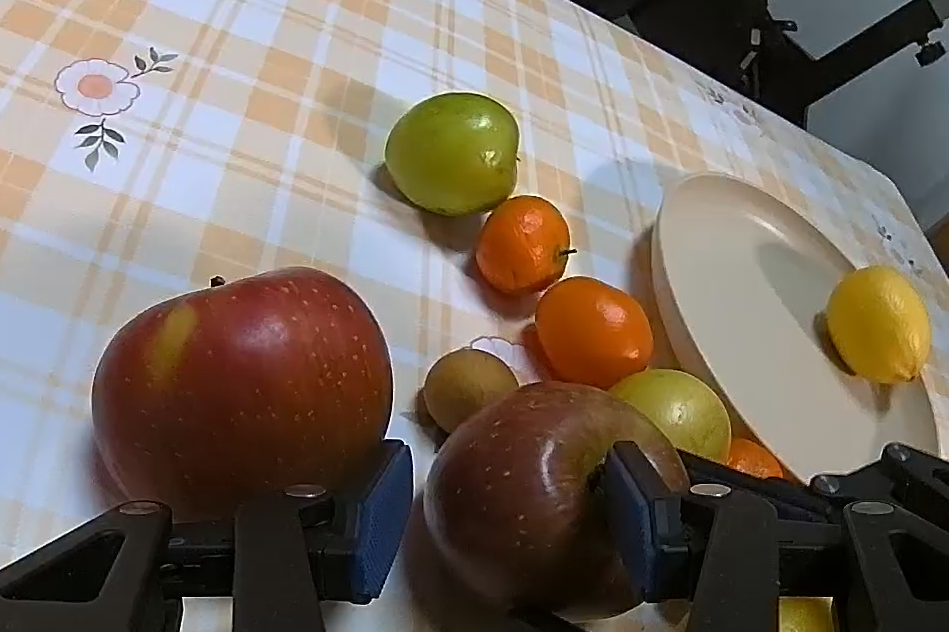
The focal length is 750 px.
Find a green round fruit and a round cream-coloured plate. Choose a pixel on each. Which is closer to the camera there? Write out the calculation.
Green round fruit: pixel (455, 148), depth ≈ 25.1 cm
Round cream-coloured plate: pixel (744, 275), depth ≈ 36.5 cm
Comparison: 25.1 < 36.5
Closer: green round fruit
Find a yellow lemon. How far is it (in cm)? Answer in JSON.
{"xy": [877, 320], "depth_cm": 34.2}
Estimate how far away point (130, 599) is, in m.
0.070
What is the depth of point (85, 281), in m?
0.184
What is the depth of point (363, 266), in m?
0.244
